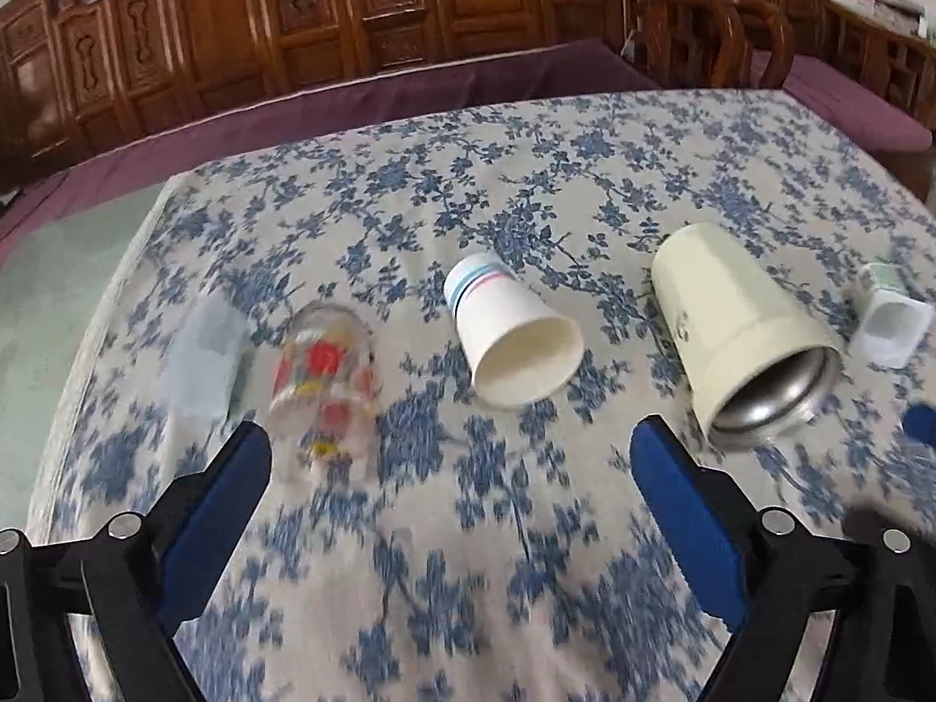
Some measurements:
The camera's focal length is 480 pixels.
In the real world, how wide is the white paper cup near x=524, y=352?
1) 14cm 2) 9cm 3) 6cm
3) 6cm
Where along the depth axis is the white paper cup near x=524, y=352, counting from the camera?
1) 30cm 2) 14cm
1) 30cm
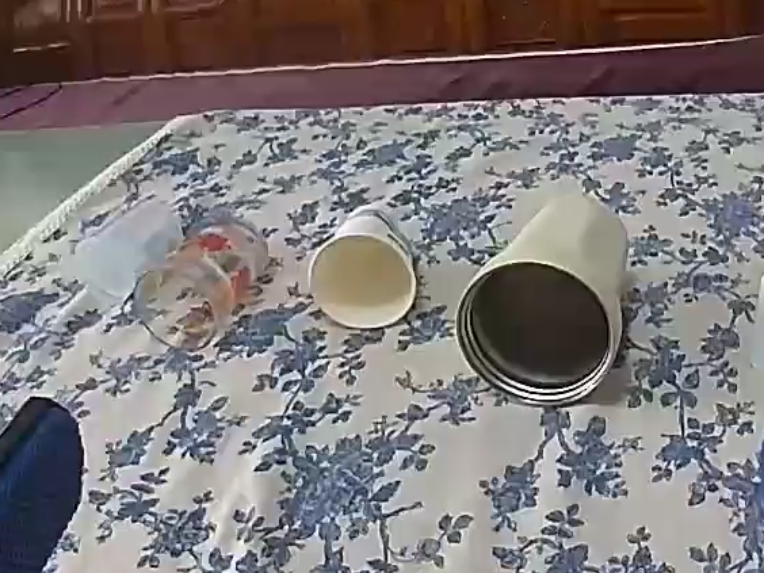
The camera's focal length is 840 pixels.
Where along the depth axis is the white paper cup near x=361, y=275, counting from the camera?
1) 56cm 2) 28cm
1) 56cm
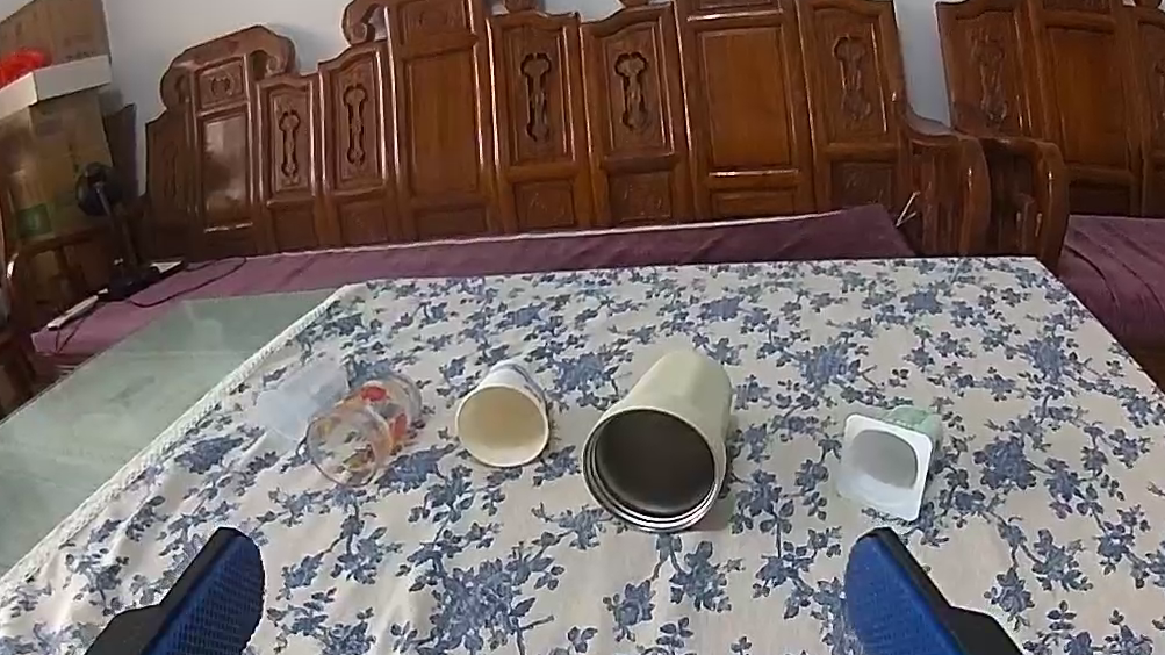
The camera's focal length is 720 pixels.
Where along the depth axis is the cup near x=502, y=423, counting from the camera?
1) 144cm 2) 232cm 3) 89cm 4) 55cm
4) 55cm
